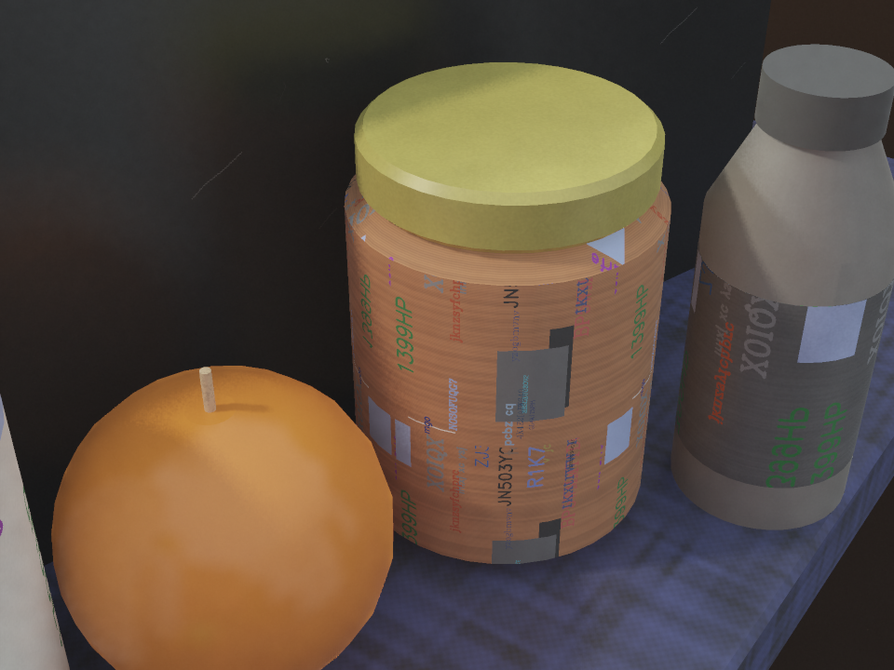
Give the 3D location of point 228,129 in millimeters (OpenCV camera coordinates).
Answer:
(-52, -49, 307)

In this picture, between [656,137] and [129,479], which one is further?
[656,137]

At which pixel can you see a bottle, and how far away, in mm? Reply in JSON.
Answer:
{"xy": [790, 294], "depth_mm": 303}

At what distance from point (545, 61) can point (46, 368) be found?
0.158 m

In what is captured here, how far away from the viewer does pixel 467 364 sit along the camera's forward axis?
0.959 feet

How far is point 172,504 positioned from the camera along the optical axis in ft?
0.853

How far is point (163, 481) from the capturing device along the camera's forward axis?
262 mm

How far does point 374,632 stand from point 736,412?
0.347 ft

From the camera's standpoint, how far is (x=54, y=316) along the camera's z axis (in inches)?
11.88

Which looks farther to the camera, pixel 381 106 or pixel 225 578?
pixel 381 106

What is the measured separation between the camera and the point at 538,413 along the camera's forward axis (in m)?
0.300

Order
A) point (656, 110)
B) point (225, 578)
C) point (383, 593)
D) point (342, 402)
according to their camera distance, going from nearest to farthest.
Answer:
point (225, 578), point (383, 593), point (342, 402), point (656, 110)

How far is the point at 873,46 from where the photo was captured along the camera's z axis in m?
2.191

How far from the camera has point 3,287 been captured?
29.0cm

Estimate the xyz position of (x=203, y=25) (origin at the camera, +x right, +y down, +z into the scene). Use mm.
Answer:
(-55, -69, 290)

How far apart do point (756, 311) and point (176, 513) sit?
14.4cm

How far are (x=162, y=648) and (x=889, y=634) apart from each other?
3.252 ft

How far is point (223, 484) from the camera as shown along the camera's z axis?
26.2 cm
